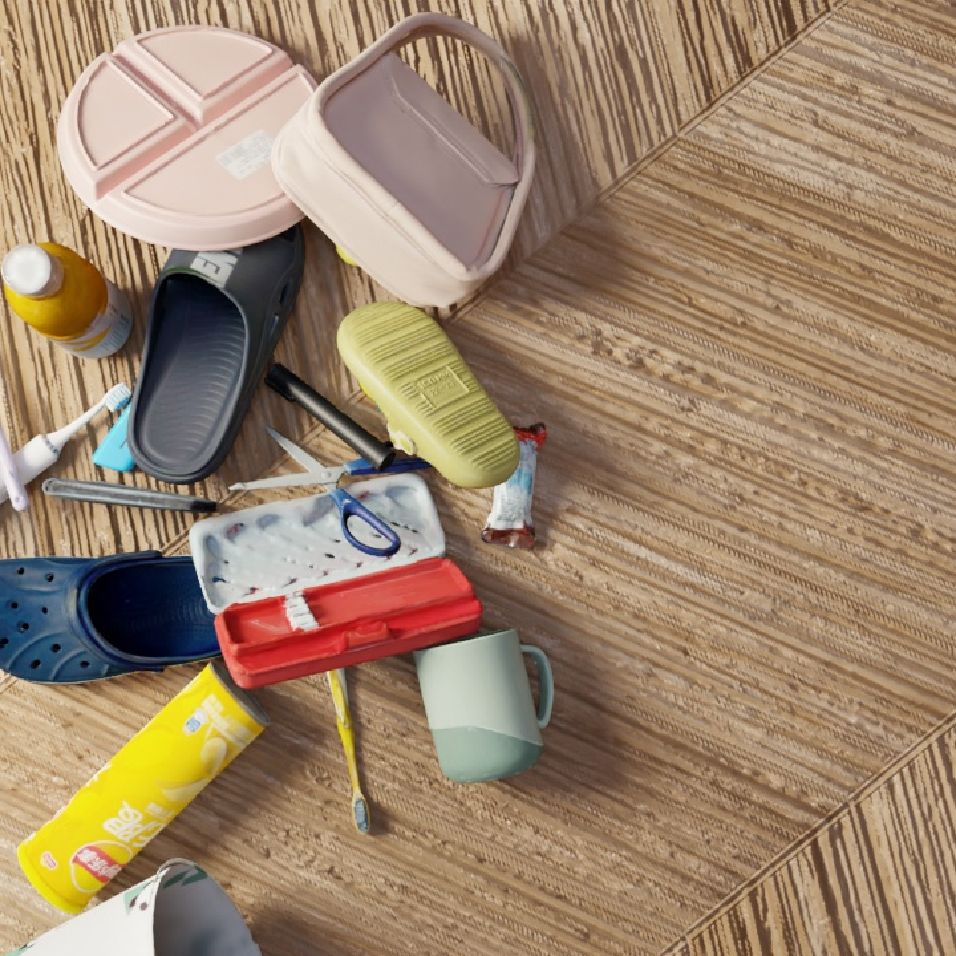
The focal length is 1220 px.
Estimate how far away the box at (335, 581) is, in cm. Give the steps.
Edges: (217, 640), (468, 579)
Real size across the line of sight ≈ 20.1 cm
Size in pixels = √((468 - 217)² + (640 - 579)²) = 258 px
Distance from the camera = focal length · real size / size in pixels = 1220 · 20.1 / 258 = 95.0 cm
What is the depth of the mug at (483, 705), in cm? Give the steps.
Edges: (473, 635), (509, 777)
Real size across the line of sight ≈ 11.4 cm
Size in pixels = √((509 - 473)² + (777 - 635)²) = 146 px
Distance from the camera = focal length · real size / size in pixels = 1220 · 11.4 / 146 = 95.3 cm
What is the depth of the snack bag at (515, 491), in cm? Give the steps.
Edges: (520, 426), (507, 546)
Real size across the line of sight ≈ 9.7 cm
Size in pixels = √((520 - 507)² + (546 - 426)²) = 121 px
Distance from the camera = focal length · real size / size in pixels = 1220 · 9.7 / 121 = 97.8 cm
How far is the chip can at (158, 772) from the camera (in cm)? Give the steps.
Edges: (37, 890), (242, 689)
Real size across the line of sight ≈ 22.7 cm
Size in pixels = √((242 - 37)² + (890 - 689)²) = 287 px
Distance from the camera = focal length · real size / size in pixels = 1220 · 22.7 / 287 = 96.5 cm
